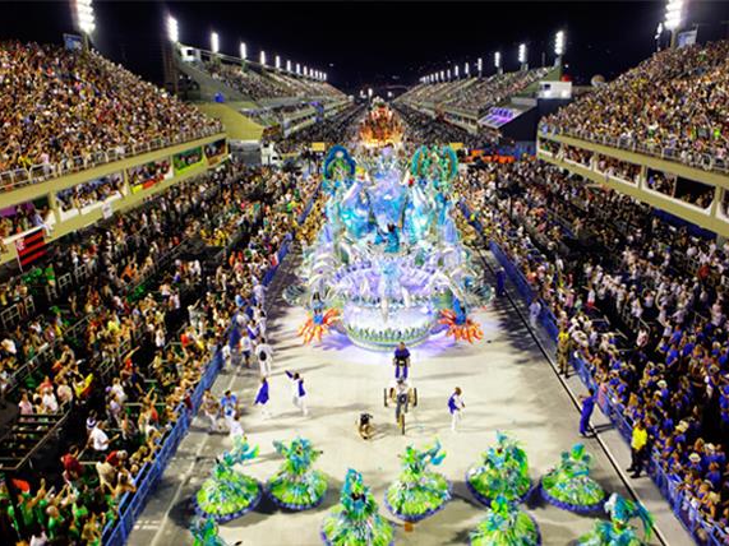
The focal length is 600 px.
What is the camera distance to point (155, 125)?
36.2 metres

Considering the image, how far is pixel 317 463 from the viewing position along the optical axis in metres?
12.4

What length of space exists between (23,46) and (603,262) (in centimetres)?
3335

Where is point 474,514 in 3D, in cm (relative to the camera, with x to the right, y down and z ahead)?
(200, 440, 1088)

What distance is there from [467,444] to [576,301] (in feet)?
25.7

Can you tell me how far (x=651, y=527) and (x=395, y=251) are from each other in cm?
1010

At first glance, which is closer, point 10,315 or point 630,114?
point 10,315

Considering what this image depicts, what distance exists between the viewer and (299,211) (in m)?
33.9

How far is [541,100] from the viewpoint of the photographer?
5540cm

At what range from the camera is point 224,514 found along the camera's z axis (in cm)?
1077

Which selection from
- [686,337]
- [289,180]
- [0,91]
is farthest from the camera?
[289,180]

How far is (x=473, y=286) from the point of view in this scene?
1910 cm

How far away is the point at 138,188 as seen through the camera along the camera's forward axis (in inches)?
1234

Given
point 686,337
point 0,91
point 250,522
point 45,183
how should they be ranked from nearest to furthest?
point 250,522
point 686,337
point 45,183
point 0,91

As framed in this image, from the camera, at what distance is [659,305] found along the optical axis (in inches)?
715

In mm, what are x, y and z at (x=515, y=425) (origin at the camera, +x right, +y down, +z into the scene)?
(3439, 3482, 13652)

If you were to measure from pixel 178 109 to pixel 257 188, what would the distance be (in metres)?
9.14

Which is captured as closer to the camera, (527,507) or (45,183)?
(527,507)

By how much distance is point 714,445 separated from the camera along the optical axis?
1169 centimetres

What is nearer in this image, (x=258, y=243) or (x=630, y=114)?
(x=258, y=243)

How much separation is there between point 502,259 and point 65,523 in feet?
62.6

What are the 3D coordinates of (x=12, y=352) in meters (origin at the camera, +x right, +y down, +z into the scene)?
(-8.91, 2.02, 15.06)

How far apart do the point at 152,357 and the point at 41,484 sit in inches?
252
